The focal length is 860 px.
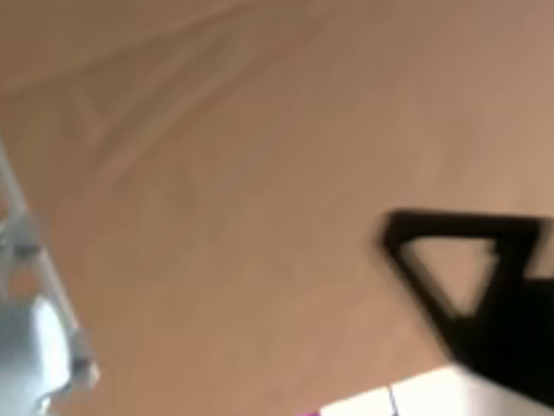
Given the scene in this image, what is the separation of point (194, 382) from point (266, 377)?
71 millimetres

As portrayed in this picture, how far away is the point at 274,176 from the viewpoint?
784mm

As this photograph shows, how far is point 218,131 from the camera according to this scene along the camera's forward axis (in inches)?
29.95

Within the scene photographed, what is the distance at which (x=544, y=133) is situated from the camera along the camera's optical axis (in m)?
0.813

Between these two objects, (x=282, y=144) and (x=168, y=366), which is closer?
(x=282, y=144)

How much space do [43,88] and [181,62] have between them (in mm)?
119

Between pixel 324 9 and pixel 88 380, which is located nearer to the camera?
pixel 88 380

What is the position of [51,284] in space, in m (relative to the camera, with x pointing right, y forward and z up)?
(-0.160, 0.593, -0.054)

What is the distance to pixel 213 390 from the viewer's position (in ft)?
2.796

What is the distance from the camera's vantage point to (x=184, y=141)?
29.88 inches

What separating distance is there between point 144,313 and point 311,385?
0.186 metres

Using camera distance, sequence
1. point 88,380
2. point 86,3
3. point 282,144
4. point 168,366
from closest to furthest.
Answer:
point 88,380
point 86,3
point 282,144
point 168,366

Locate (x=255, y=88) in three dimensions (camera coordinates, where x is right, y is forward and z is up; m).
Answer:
(-0.021, 0.754, 0.102)

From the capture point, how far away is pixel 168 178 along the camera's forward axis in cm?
76.8

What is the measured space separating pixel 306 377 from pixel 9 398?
712 millimetres

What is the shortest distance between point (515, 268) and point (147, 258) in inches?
19.42

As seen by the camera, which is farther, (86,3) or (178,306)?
(178,306)

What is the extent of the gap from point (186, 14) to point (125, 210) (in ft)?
0.591

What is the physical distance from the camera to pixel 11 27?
27.49 inches

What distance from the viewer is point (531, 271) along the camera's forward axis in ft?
1.137

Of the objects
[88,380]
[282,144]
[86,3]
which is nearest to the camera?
[88,380]

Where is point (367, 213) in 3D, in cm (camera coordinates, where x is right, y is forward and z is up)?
(7.8, 81.1, -0.6)

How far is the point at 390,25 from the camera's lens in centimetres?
75.6
